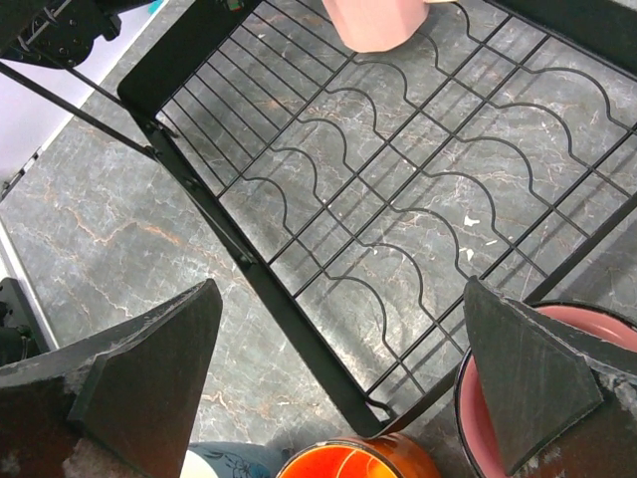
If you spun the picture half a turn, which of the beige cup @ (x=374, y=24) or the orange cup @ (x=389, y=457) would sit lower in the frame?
the beige cup

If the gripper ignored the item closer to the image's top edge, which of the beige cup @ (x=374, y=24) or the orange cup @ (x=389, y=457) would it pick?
the orange cup

